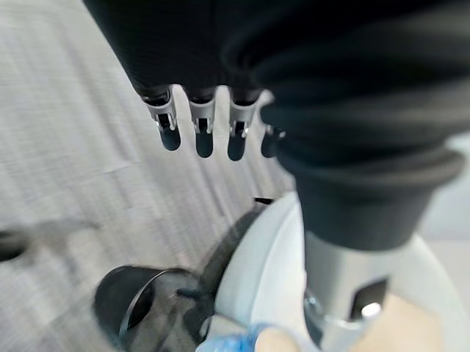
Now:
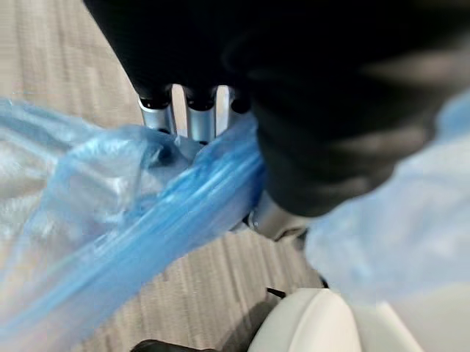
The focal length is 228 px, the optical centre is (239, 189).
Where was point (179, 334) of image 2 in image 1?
[158, 254]
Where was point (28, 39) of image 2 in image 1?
out of view
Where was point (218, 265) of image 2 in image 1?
[191, 183]
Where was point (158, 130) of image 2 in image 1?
moved
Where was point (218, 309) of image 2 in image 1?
[200, 225]
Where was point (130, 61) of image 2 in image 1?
on the gripper
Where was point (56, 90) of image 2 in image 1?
out of view
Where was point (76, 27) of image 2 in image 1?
out of view
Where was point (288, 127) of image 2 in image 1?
on the gripper
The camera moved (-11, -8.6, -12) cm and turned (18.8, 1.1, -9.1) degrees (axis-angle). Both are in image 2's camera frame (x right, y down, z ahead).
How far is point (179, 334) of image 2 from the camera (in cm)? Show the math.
Same point in image 1: (158, 254)
Lens distortion: small
Corrected for the turn = (158, 254) rotated by (-18.8, -1.1, 9.1) degrees = (122, 330)
Disparity in x = 122 - 179 = -57 px
Pixels from centre = 122 - 239 = -117 px
Depth = (focal length * move right - pixels from centre * move ahead) / disparity = (228 * (-11) - (-117) * (-12)) / (-57) = (-2508 - 1404) / (-57) = -3912 / (-57) = 68.6 cm
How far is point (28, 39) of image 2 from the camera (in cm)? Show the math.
Same point in image 1: out of view, so can't triangulate
Depth by eye: about 54.3 cm
